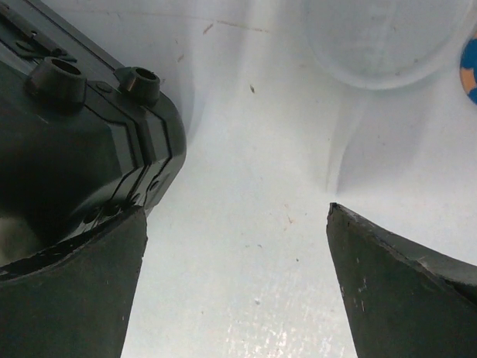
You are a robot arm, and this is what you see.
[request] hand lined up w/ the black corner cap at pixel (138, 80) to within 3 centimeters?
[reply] No.
